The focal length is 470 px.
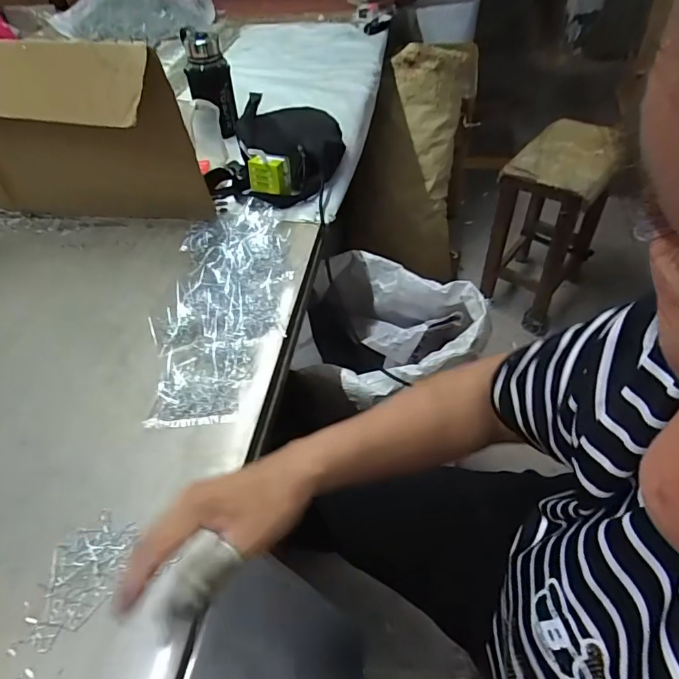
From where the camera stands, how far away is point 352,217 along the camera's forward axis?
1.580 m

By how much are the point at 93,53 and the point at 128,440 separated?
43.9 centimetres

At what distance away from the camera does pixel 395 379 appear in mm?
651

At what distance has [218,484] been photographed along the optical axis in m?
0.330

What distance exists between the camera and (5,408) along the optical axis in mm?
504

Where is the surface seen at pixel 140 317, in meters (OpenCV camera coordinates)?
(-0.250, -0.028, 0.577)

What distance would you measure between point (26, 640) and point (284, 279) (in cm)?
43.8

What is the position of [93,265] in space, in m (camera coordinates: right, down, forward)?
(-0.351, -0.106, 0.651)

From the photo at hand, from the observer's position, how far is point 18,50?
0.547 m

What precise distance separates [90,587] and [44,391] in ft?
0.762

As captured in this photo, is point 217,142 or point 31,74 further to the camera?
point 217,142

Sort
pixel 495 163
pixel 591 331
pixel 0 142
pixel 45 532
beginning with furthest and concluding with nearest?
1. pixel 495 163
2. pixel 0 142
3. pixel 45 532
4. pixel 591 331

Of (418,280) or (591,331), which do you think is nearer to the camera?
(591,331)

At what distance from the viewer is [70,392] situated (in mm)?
515

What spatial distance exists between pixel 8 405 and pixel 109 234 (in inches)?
12.52

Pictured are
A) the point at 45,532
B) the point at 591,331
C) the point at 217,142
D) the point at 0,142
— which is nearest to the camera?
the point at 591,331

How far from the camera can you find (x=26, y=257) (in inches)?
27.09

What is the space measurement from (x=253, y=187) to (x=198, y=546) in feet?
1.876

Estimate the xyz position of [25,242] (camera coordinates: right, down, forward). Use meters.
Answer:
(-0.503, -0.155, 0.723)

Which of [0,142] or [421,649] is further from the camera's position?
[421,649]

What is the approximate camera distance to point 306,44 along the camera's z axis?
1.474 meters

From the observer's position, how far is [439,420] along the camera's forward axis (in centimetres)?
40.7

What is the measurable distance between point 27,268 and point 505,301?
1545mm
